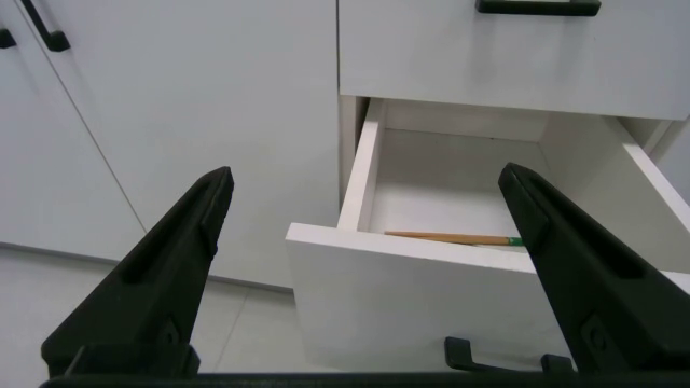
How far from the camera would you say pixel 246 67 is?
39.9cm

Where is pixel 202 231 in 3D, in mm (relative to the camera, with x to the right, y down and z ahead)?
(-41, 11, 99)

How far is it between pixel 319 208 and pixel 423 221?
0.15 meters

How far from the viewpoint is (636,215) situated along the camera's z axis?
375mm

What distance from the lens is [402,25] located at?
1.132 feet

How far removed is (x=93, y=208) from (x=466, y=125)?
685mm

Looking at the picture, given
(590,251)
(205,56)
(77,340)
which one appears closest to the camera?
(77,340)

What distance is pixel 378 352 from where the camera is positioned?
0.35m

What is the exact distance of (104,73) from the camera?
436mm

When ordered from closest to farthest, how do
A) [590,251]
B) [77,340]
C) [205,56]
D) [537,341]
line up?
[77,340], [590,251], [537,341], [205,56]

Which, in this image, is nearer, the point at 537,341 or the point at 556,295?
the point at 556,295

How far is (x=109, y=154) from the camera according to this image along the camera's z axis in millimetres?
524

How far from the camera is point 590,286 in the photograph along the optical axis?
0.08m

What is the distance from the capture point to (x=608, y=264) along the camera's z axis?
8.6 cm

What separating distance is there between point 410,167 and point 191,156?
334mm

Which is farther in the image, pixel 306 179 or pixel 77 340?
pixel 306 179

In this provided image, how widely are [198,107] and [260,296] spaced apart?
811 mm

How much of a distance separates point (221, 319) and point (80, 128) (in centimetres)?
74.9

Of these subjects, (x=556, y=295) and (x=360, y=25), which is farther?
(x=360, y=25)

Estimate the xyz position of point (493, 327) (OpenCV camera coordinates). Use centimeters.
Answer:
(12.1, 11.0, 28.6)

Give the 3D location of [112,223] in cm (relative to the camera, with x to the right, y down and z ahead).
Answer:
(-42.7, 5.5, 63.6)

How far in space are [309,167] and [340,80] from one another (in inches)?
5.12

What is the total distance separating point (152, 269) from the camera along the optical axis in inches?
3.29
